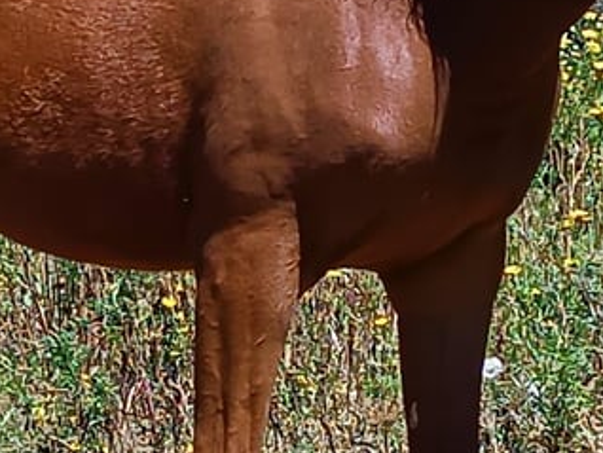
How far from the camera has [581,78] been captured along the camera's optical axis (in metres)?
6.75

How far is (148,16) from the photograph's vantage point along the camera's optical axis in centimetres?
354

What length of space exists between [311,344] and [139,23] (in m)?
2.95

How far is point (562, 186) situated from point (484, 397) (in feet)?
4.43

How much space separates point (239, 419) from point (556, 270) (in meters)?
2.61

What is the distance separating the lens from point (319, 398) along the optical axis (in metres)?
6.13

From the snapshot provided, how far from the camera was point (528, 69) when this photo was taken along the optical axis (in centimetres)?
343

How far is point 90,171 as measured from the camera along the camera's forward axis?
362 cm

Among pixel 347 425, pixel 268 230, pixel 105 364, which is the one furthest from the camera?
pixel 105 364

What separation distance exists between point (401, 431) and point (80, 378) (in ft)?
6.39

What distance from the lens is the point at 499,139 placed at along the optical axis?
11.4ft

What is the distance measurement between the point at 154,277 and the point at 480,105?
3924mm

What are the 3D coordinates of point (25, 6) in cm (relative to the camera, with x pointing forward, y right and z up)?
(367, -58, 47)

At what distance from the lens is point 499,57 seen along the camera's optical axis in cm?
341

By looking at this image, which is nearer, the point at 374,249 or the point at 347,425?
the point at 374,249

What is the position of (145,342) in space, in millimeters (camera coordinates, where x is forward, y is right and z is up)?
(7064, -639, -473)

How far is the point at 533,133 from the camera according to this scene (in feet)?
11.6

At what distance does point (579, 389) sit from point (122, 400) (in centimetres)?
259

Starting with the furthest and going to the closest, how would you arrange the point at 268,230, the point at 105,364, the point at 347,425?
1. the point at 105,364
2. the point at 347,425
3. the point at 268,230

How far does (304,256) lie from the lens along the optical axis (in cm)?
343

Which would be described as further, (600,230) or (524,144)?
(600,230)

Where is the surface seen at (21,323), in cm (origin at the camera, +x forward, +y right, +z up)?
(854, -138, -48)

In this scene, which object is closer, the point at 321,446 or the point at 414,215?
the point at 414,215
